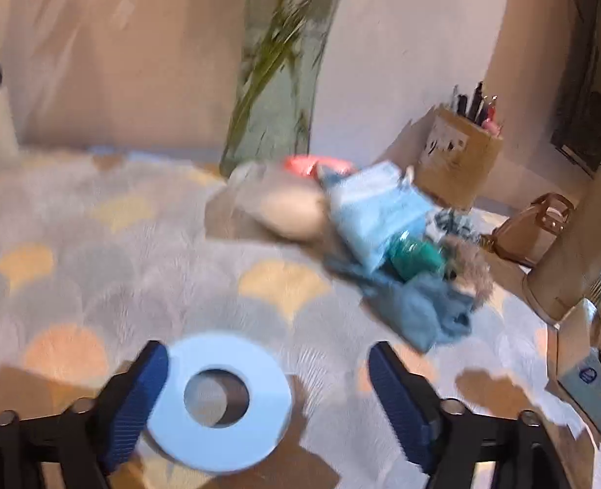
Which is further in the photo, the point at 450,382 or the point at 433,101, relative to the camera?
the point at 433,101

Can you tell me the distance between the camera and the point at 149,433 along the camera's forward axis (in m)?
0.104

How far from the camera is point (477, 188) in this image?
324mm

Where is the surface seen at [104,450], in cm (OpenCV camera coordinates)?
(-4.6, 5.0, 4.9)

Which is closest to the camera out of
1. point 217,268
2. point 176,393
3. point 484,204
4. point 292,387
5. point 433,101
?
point 176,393

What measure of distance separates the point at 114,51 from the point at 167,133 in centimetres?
12.3

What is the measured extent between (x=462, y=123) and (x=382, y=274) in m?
0.223

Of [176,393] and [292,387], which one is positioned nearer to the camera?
[176,393]

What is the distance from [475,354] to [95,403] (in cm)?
22.8

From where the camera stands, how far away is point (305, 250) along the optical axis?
0.726ft

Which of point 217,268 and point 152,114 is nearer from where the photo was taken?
point 217,268

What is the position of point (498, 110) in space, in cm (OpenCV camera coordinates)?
(30.3, -20.4, 34.8)

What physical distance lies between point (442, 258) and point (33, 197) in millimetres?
354

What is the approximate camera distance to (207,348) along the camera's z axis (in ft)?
0.435

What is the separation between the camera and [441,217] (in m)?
0.241

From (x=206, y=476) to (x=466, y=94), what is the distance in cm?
47.3

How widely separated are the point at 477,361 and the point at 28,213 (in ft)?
1.275

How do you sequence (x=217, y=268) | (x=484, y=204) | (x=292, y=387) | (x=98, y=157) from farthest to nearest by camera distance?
(x=484, y=204)
(x=98, y=157)
(x=217, y=268)
(x=292, y=387)

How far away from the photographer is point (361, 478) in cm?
11.2

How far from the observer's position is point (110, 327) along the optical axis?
0.138 metres

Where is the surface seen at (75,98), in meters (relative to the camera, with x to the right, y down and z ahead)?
(-0.255, -0.181, 0.250)

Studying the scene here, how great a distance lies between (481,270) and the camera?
0.190 m

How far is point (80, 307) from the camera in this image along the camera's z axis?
140 millimetres
